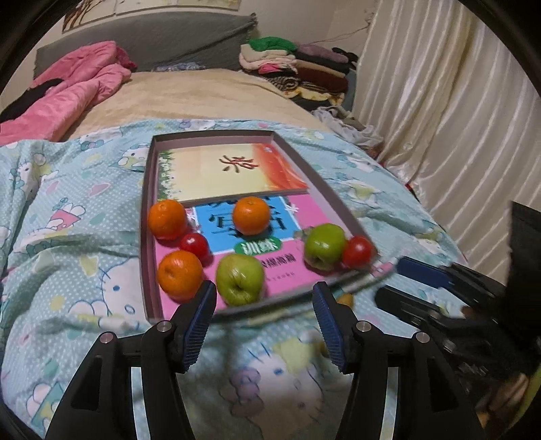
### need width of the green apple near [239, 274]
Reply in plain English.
Something like 3.5 cm.

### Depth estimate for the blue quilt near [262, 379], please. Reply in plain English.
Roughly 13.3 cm.

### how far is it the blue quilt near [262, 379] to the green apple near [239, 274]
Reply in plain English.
That's roughly 8.7 cm.

